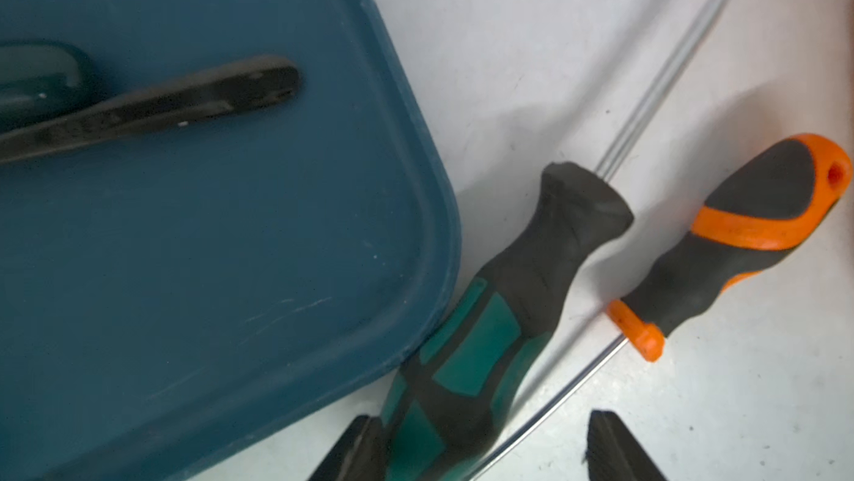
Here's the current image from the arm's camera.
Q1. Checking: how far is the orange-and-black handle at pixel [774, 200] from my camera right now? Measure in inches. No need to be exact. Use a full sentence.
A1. Along the camera's viewing axis, the orange-and-black handle at pixel [774, 200] is 4 inches out.

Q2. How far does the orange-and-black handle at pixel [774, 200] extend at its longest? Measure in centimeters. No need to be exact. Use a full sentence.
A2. In the real world, the longest dimension of the orange-and-black handle at pixel [774, 200] is about 8 centimeters.

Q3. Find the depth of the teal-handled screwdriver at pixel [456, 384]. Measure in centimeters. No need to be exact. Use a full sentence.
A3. The range from the camera to the teal-handled screwdriver at pixel [456, 384] is 9 centimeters.

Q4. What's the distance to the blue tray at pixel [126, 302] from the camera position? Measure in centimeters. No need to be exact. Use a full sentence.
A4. Looking through the camera, the blue tray at pixel [126, 302] is about 10 centimeters away.

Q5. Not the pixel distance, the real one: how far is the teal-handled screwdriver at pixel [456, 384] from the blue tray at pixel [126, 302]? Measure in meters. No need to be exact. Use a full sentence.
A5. The segment joining the teal-handled screwdriver at pixel [456, 384] and the blue tray at pixel [126, 302] has a length of 0.08 meters.

